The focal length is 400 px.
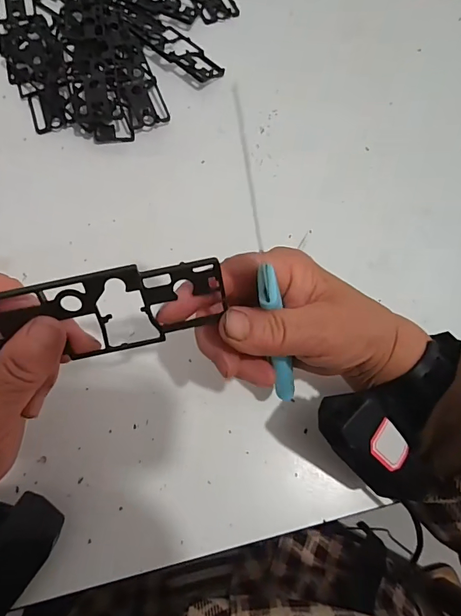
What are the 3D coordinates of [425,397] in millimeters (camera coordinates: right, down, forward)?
(107, 49, 225)

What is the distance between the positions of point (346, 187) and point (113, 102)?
0.706 feet

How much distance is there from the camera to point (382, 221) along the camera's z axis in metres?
0.346

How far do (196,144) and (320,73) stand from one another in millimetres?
150

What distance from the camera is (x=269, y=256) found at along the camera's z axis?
213 mm

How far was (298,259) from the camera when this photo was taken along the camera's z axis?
21.3 centimetres

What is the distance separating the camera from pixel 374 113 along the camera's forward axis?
0.378 m

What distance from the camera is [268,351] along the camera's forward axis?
0.193 meters

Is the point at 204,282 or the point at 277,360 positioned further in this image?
the point at 277,360

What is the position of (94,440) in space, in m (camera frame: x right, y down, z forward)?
(-0.092, 0.089, 0.272)

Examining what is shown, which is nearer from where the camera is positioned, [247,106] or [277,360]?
[277,360]

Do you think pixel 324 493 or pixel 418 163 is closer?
pixel 324 493

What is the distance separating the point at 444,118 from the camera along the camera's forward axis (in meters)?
0.388

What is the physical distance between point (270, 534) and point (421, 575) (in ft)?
1.312

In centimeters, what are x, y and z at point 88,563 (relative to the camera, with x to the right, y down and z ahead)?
(-8.7, 15.7, 24.9)

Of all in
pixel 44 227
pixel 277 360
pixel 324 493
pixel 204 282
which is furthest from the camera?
pixel 44 227

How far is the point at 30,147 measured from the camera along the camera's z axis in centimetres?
34.4

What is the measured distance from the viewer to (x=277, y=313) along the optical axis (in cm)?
19.5

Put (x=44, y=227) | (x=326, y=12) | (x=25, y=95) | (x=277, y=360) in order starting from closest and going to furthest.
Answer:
(x=277, y=360) → (x=44, y=227) → (x=25, y=95) → (x=326, y=12)

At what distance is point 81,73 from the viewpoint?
13.57 inches

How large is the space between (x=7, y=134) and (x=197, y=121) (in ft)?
0.546

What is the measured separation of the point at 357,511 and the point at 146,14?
0.474 meters

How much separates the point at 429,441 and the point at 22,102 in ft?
1.355
